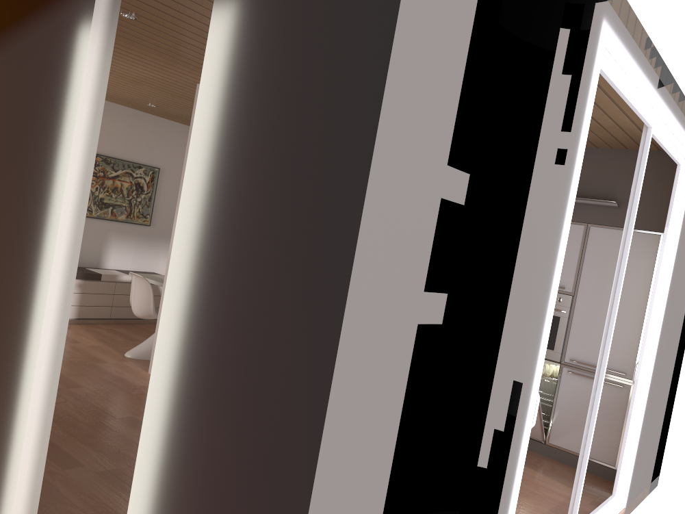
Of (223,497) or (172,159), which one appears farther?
(172,159)

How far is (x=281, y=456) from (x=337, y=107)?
0.88 metres

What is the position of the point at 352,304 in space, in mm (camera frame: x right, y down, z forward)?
(24, 115, 1451)

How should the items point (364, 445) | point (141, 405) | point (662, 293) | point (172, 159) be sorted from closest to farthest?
point (364, 445)
point (662, 293)
point (141, 405)
point (172, 159)

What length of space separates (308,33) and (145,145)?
7.01m

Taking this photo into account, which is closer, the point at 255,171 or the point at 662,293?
the point at 255,171

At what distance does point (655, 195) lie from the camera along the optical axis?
488 cm

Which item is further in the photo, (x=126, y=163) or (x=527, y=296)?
(x=126, y=163)

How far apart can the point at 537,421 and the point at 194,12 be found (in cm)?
411

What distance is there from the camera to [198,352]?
1746mm

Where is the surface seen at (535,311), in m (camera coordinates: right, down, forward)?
(0.76, 0.21, 2.38)

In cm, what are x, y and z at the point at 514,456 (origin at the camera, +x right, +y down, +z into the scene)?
(70, 81, 246)

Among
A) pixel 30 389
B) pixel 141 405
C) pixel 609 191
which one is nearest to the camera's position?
pixel 30 389

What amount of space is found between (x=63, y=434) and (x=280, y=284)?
3.06 metres

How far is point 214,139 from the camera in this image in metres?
1.78

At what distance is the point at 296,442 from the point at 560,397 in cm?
429

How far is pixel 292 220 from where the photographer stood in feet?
5.12

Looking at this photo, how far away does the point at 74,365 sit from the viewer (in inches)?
216

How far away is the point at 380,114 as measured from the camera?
141 centimetres

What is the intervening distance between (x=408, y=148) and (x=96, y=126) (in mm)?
1421

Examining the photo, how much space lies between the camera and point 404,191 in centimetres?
154

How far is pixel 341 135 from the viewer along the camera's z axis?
1.48m

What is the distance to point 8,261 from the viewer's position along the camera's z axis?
255cm
